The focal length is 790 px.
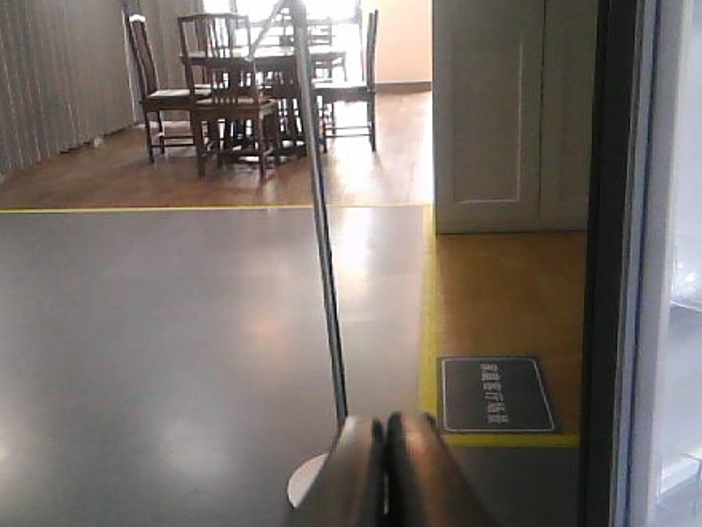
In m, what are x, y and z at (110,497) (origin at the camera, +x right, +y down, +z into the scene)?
(-0.500, 0.489, 1.690)

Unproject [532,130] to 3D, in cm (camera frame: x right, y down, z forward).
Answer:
(84.2, -62.0, 363.1)

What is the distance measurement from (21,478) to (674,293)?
1477mm

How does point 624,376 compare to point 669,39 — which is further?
point 624,376

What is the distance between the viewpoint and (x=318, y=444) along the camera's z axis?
198.4cm

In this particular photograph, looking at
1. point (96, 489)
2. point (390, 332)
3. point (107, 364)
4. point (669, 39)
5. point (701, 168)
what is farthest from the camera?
point (390, 332)

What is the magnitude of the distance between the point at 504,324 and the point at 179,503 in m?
1.347

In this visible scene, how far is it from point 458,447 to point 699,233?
3.634 ft

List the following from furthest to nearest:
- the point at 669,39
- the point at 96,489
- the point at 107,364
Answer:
1. the point at 107,364
2. the point at 96,489
3. the point at 669,39

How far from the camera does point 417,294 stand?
2.971 metres

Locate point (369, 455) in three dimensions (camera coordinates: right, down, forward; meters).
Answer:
(0.002, 0.024, 0.101)

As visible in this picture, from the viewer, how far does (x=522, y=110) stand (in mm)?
3607

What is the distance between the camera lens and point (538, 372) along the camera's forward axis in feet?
7.473

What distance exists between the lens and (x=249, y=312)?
2682 mm

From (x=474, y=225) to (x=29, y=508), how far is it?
2586mm

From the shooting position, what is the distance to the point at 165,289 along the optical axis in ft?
9.723

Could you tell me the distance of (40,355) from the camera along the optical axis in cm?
243.1

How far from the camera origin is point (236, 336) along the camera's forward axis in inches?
97.52

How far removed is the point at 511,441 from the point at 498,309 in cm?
88.7

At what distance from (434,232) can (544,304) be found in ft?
3.431

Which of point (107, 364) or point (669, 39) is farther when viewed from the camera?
point (107, 364)

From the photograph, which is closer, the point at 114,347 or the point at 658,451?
the point at 658,451

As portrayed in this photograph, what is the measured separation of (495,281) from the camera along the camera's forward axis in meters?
3.052
